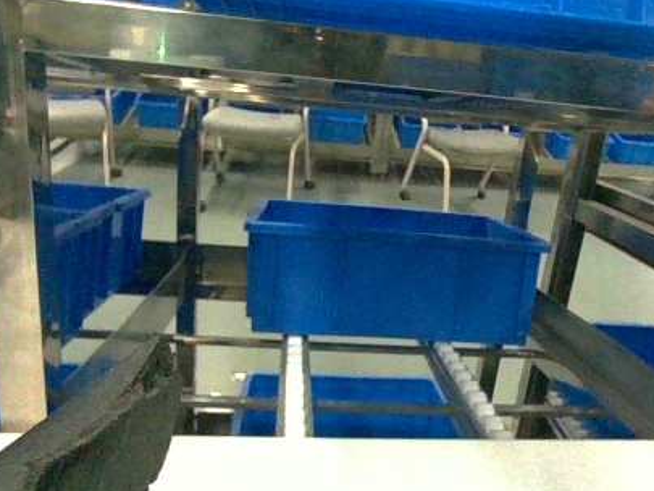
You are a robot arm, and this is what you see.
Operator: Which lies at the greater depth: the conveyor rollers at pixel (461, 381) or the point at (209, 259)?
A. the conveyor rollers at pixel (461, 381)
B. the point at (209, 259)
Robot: B.
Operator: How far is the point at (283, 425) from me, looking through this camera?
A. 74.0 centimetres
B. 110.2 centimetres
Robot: A.
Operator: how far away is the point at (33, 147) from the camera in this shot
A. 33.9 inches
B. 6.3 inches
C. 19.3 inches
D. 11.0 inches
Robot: C.
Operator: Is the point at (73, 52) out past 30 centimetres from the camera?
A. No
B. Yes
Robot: B.
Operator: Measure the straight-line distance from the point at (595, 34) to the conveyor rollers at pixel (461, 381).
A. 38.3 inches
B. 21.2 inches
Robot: B.
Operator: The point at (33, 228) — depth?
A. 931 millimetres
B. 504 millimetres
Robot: B.
